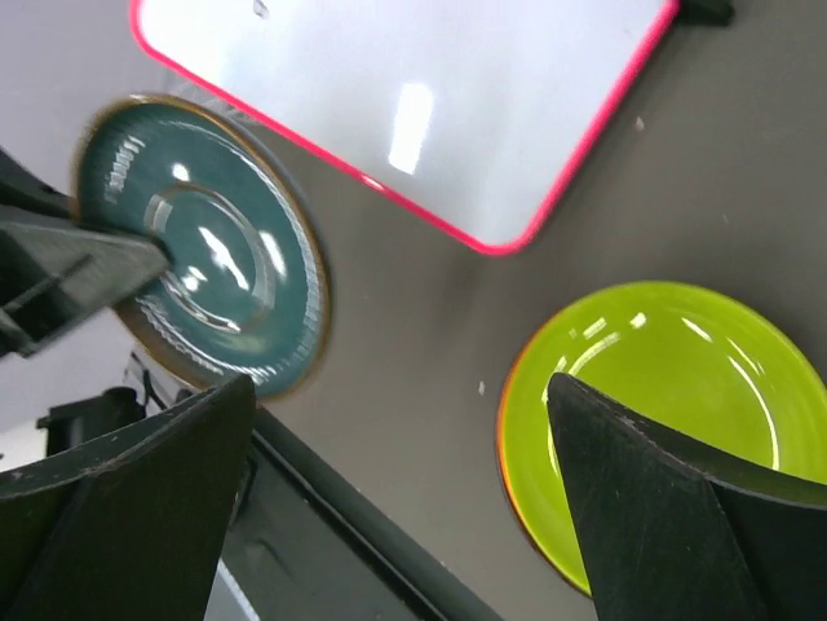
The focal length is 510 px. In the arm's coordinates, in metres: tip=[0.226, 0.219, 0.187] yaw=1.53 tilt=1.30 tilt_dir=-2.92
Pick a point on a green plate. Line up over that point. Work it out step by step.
Green plate: pixel (673, 349)
Where the gripper would land: (621, 428)
Error right in the image ~ 0.037 m
Error up in the image ~ 0.035 m
Image right, in the arm's axes = (cos(yaw), sin(yaw)) = (cos(1.53), sin(1.53)) = (0.041, 0.999)
Image up, in the arm's axes = (-sin(yaw), cos(yaw)) = (-0.999, 0.041)
Move = error right * image right + error up * image up = 0.037 * (0.041, 0.999) + 0.035 * (-0.999, 0.041) = (-0.033, 0.038) m
Target = tip + move = (0.226, 0.219) + (-0.033, 0.038) = (0.193, 0.257) m
Length of the move = sqrt((-0.033)**2 + 0.038**2) = 0.050 m
Lined up before the move (within 0.02 m)? 0.050 >= 0.02, so no
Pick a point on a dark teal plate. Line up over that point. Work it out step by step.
Dark teal plate: pixel (171, 174)
Where the gripper would land: (621, 428)
Error right in the image ~ -0.094 m
Error up in the image ~ 0.093 m
Image right, in the arm's axes = (cos(yaw), sin(yaw)) = (cos(1.53), sin(1.53)) = (0.041, 0.999)
Image up, in the arm's axes = (-sin(yaw), cos(yaw)) = (-0.999, 0.041)
Move = error right * image right + error up * image up = -0.094 * (0.041, 0.999) + 0.093 * (-0.999, 0.041) = (-0.097, -0.090) m
Target = tip + move = (0.226, 0.219) + (-0.097, -0.090) = (0.129, 0.129) m
Length of the move = sqrt((-0.097)**2 + (-0.090)**2) = 0.132 m
Lined up before the move (within 0.02 m)? 0.132 >= 0.02, so no
